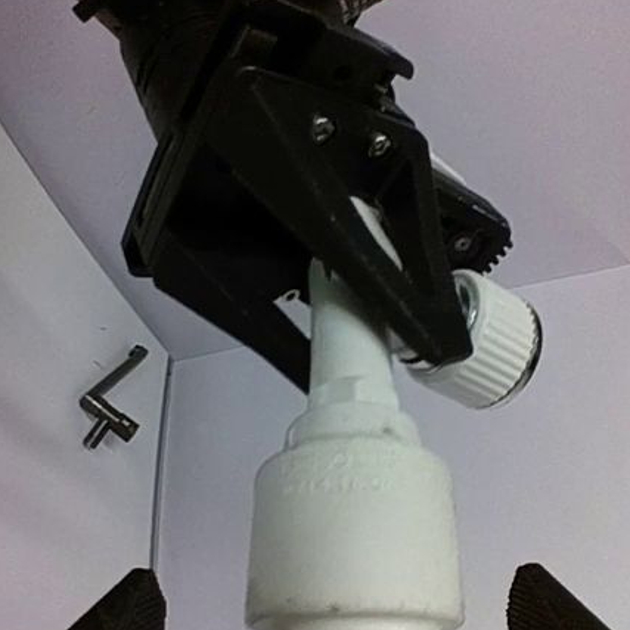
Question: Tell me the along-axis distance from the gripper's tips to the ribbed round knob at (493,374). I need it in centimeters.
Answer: I'd say 5.6cm.

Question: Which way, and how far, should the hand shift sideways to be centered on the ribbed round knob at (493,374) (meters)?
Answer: About 0.041m right, I think.

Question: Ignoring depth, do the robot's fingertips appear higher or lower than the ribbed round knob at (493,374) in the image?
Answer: In the image, the robot's fingertips appear lower than the ribbed round knob at (493,374).

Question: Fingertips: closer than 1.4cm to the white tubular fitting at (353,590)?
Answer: No

